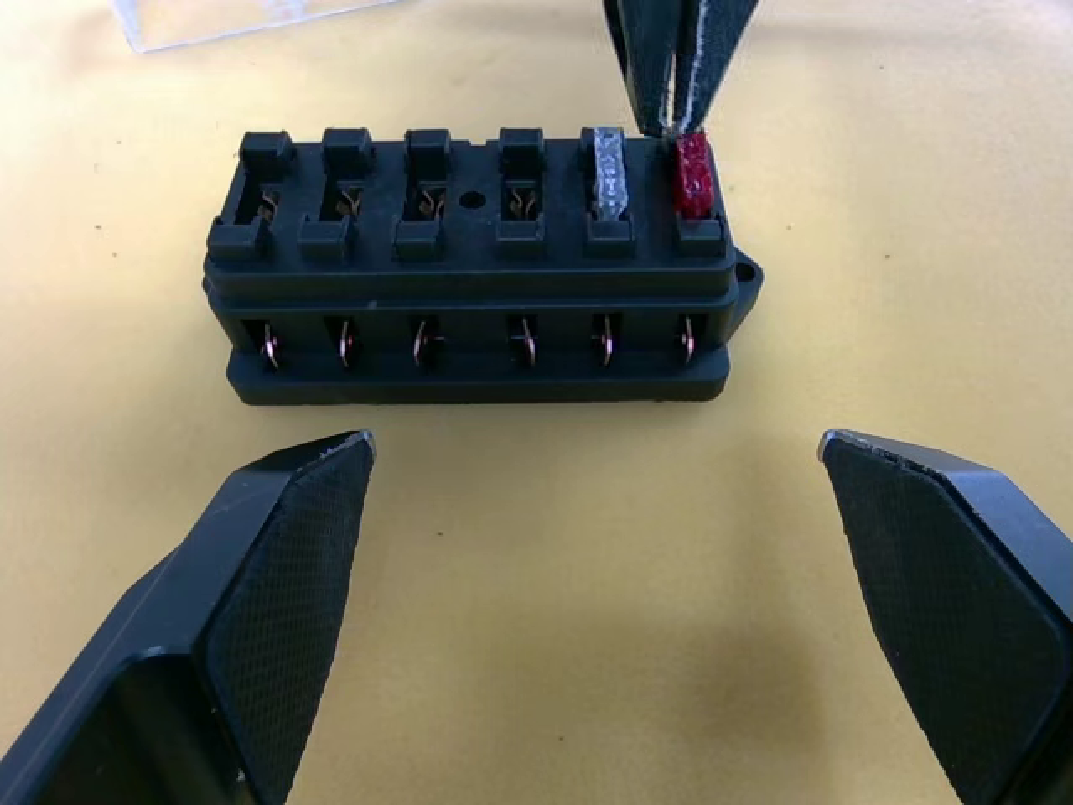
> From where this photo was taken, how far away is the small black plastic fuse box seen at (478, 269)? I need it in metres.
It's roughly 0.114m from the lens.
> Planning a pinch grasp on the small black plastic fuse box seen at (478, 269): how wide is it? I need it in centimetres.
5.1cm or so.
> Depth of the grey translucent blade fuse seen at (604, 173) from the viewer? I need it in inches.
4.7in.
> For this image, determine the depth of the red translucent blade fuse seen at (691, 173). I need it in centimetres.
Maybe 11.7cm.
